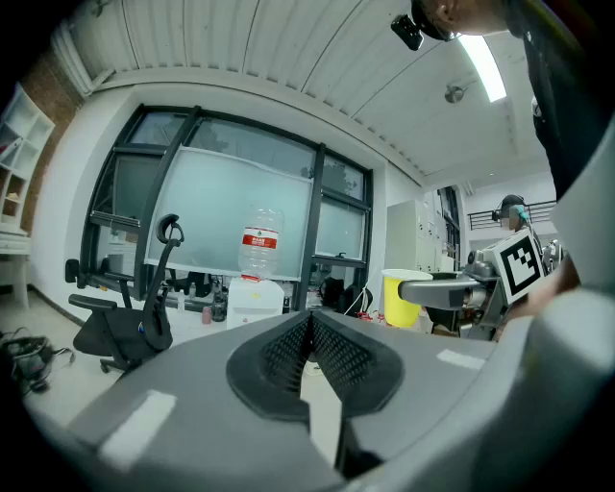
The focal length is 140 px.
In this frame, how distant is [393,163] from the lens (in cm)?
194.7

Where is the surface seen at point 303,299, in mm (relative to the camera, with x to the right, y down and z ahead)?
(-69, 568, 1461)

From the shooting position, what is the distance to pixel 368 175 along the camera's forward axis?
6.826 ft

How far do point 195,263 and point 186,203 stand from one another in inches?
22.73

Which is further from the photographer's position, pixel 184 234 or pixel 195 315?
pixel 184 234

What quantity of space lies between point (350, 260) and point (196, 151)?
7.084ft

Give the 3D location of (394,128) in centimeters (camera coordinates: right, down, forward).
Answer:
(117.2, -162.4, 151.5)

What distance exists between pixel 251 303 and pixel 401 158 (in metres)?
2.86

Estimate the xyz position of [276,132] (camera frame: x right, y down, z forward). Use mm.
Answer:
(-406, -1374, 1475)

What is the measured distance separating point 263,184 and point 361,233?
1.42 m

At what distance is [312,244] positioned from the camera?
154.6 cm

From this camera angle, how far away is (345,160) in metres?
1.90

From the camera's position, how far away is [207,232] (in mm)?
1187

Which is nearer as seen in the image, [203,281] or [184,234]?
[184,234]

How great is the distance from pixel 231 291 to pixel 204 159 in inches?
55.36

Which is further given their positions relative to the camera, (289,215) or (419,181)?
(419,181)

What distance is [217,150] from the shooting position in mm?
1236

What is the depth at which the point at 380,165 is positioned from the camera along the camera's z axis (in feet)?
6.36

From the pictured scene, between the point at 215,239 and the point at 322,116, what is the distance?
5.867 feet

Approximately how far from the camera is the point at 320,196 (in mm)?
1615

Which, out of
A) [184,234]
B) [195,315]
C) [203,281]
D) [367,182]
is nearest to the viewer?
[195,315]

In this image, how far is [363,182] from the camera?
211.8cm

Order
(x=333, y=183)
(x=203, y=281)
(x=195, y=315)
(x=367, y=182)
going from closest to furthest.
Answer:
(x=195, y=315) → (x=203, y=281) → (x=333, y=183) → (x=367, y=182)
